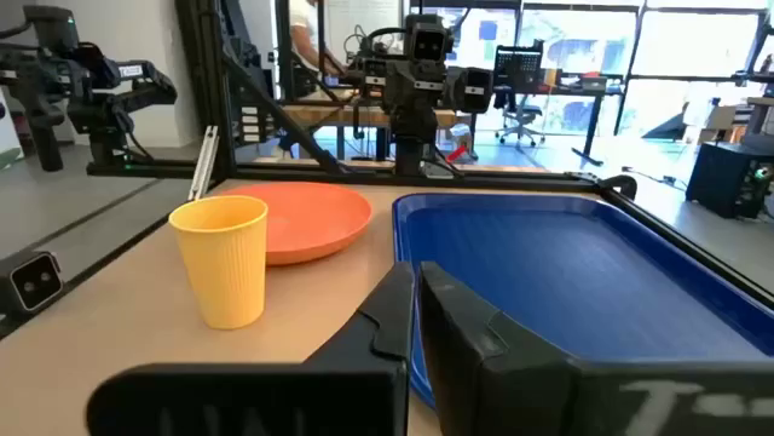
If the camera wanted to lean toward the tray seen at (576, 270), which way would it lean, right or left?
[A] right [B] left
A
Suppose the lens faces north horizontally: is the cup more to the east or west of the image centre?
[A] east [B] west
B
